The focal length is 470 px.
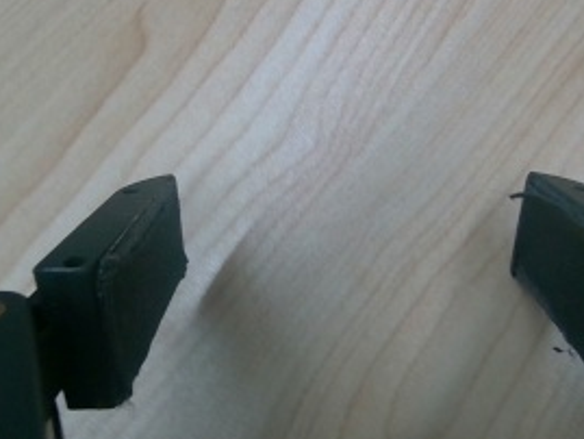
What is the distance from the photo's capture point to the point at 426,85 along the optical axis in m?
0.121

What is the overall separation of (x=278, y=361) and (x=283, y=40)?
0.087 meters

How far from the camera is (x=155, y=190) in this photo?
9.2 cm

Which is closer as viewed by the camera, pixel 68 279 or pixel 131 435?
pixel 68 279

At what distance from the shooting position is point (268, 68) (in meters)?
0.131

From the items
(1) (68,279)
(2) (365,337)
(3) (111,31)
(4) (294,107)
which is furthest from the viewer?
(3) (111,31)

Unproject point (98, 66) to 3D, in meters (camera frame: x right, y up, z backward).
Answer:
(-0.058, 0.046, -0.142)

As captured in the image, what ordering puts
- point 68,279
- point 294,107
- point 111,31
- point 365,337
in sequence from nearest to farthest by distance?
point 68,279
point 365,337
point 294,107
point 111,31

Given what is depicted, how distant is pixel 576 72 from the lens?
115 mm

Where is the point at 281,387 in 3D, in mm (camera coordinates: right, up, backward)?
(-2, -37, -104)

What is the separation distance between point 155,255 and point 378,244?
0.168 ft

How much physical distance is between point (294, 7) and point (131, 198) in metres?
0.081

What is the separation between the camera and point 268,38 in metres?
0.135

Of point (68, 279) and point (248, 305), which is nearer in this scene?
point (68, 279)

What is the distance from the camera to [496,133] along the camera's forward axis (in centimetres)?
11.3

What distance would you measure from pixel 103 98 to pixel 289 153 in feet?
0.194

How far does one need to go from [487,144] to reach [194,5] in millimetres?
96

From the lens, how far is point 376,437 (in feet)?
0.322

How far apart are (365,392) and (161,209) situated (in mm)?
57

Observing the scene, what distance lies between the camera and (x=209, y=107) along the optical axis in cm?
13.1

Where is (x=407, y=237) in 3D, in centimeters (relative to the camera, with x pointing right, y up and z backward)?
(2.7, -0.4, -10.9)

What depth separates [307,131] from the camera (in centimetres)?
12.3
